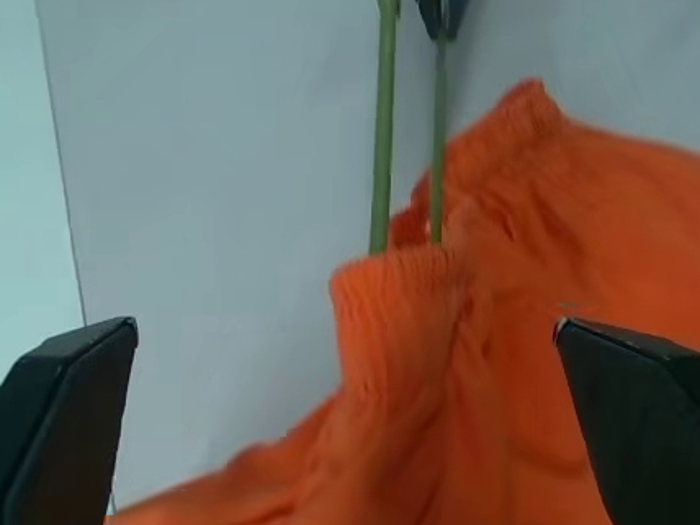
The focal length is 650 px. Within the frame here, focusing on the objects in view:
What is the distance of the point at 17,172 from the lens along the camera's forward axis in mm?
421

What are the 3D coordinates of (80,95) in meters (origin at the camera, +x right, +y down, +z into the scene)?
(-0.181, -0.113, 0.426)

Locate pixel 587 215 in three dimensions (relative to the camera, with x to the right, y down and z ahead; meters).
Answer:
(0.090, -0.018, 0.259)

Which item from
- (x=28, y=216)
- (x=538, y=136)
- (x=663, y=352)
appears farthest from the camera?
(x=28, y=216)

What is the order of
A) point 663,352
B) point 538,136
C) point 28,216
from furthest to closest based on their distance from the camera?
point 28,216
point 538,136
point 663,352

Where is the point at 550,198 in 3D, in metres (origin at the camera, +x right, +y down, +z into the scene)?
(0.078, -0.025, 0.267)

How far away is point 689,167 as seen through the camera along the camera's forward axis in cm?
25.6

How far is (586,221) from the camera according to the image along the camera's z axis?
0.848 ft

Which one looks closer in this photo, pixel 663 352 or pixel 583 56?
pixel 663 352

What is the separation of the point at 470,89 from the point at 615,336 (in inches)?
9.15

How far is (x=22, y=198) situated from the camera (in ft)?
1.345

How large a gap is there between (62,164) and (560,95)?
0.299 meters

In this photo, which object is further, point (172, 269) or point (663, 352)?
point (172, 269)

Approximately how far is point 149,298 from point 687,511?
0.302 metres

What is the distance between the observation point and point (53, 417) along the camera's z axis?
2.58 inches

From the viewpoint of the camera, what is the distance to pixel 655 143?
265 mm

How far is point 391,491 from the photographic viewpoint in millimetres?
165

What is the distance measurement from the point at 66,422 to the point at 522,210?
22.7cm

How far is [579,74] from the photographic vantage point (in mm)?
295

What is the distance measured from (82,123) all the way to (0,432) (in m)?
0.394

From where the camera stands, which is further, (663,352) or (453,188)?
(453,188)

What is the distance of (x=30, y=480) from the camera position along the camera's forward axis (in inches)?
2.35
